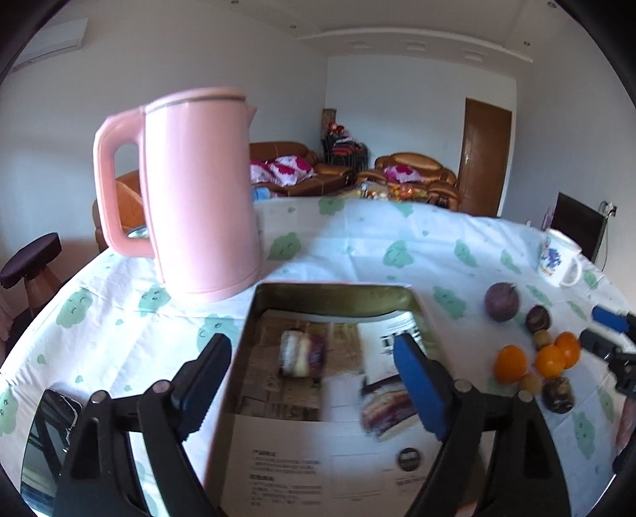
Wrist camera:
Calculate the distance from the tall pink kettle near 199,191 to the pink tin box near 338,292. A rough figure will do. 168 mm
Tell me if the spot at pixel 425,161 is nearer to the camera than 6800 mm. yes
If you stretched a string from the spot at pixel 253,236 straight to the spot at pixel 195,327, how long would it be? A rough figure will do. 129 mm
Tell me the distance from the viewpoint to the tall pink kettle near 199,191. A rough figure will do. 210 mm
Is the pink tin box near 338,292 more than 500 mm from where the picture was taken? no
